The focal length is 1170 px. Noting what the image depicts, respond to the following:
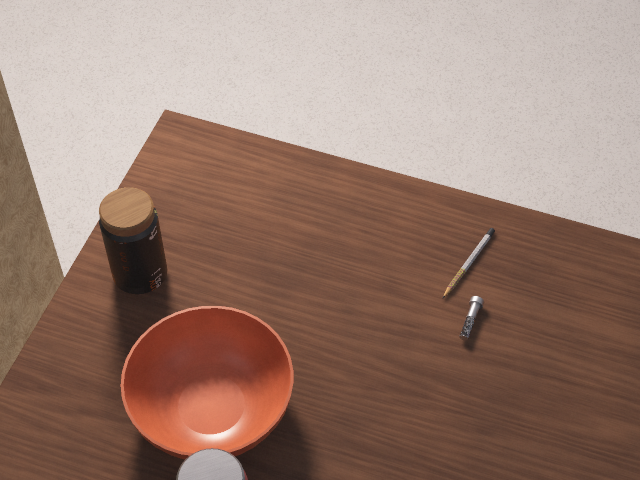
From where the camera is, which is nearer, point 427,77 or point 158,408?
point 158,408

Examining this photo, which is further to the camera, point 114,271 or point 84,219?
point 84,219

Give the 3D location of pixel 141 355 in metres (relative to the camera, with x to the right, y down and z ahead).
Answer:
(-0.184, 0.119, 1.199)

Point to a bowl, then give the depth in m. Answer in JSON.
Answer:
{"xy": [207, 381], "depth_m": 1.225}

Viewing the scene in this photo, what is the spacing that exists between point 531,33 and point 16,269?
1.27m

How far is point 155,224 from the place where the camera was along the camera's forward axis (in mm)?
1224

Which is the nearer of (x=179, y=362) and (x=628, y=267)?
(x=179, y=362)

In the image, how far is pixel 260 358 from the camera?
1.22 metres

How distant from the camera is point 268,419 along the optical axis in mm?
1180

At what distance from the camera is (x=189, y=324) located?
4.016 ft

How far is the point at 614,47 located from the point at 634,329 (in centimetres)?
133.3

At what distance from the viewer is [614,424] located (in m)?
1.20

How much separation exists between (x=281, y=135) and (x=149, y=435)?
1.24 metres

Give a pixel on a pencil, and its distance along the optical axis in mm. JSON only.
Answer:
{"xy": [469, 261], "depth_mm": 1314}

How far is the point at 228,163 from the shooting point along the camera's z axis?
140.9 centimetres

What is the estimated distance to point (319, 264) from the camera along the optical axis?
1.32m

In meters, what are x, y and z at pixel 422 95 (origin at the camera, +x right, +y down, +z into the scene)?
(0.210, -0.296, 2.386)

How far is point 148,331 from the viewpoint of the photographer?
1.20 meters

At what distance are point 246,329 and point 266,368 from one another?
0.05m
